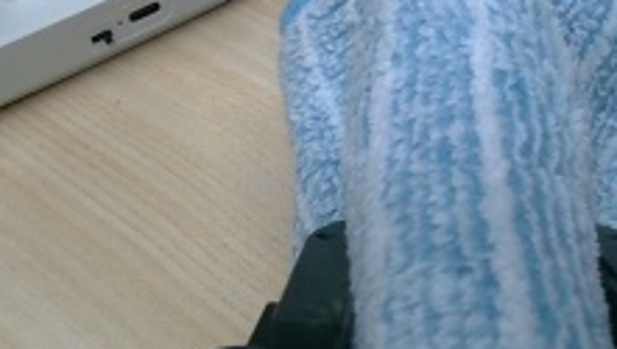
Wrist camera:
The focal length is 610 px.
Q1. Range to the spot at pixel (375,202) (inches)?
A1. 3.0 inches

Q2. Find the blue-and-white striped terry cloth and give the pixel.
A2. (489,174)

